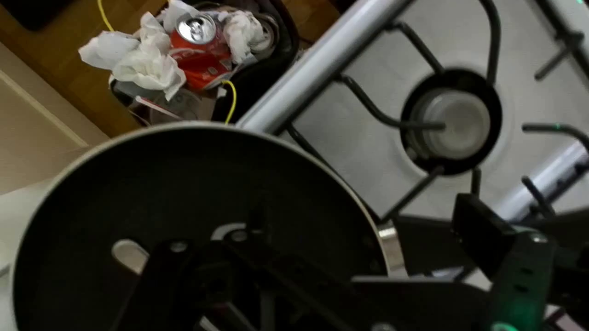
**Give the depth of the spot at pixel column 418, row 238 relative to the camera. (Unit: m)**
~0.236 meters.

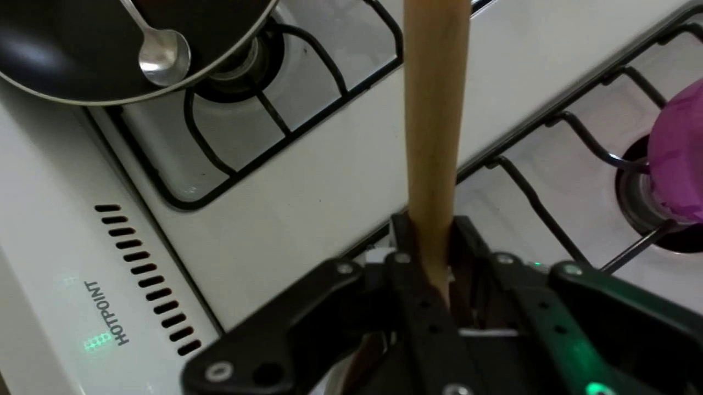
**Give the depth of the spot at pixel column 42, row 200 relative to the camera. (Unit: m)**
~0.261 meters.

